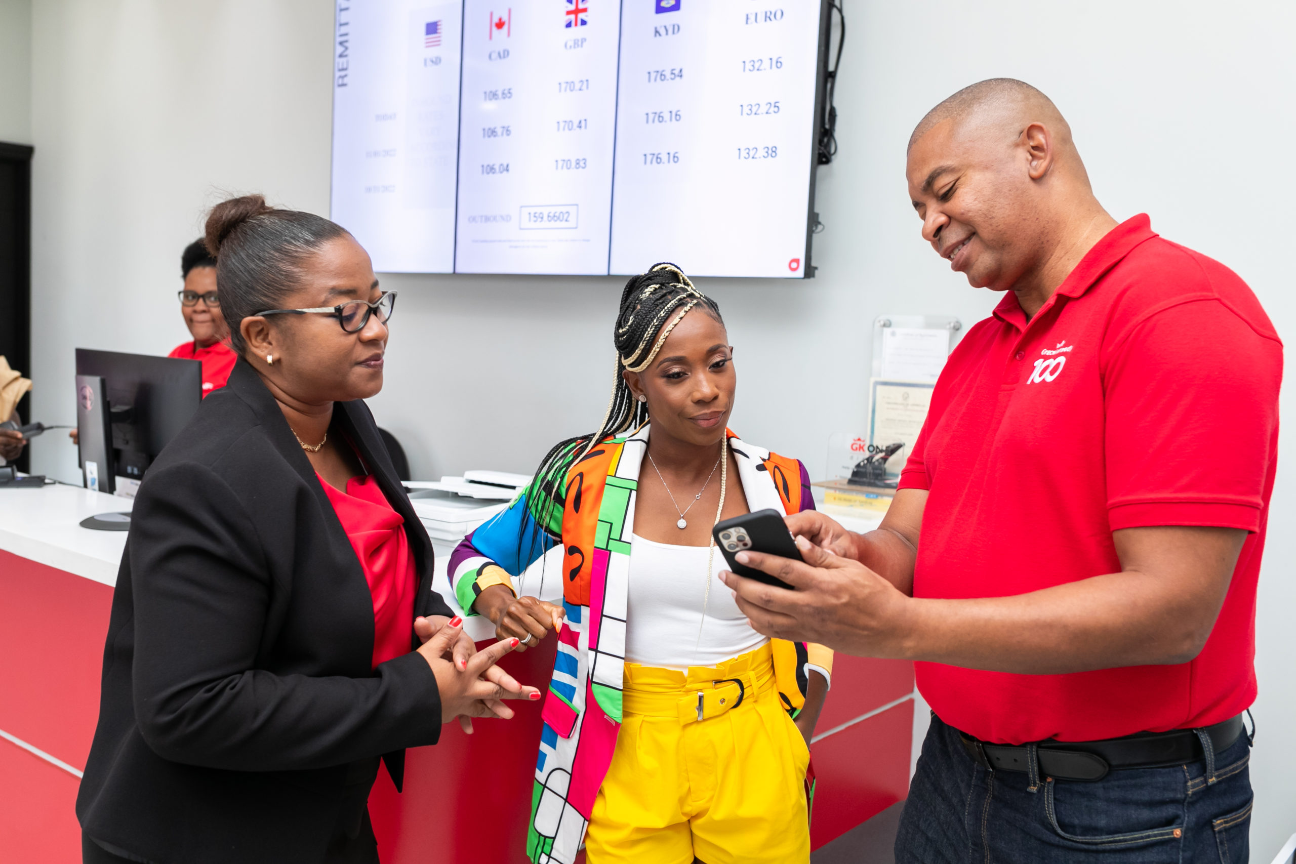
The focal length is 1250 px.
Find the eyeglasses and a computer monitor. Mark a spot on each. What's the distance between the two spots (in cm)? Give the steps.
Eyeglasses: pixel (350, 311), depth ≈ 150.4 cm
Computer monitor: pixel (139, 408), depth ≈ 266.2 cm
Difference in the image plane ≈ 72.9 cm
Depth difference = 266.2 − 150.4 = 115.8 cm
Total distance = √(difference in the image plane² + depth difference²) = √(72.9² + 115.8²) = 136.8 cm
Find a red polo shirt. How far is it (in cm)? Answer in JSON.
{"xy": [1094, 471], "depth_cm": 132.1}
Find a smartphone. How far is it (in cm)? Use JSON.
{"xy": [756, 540], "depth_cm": 130.0}
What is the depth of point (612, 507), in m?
1.799
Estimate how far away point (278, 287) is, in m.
1.487
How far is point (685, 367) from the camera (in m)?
1.859
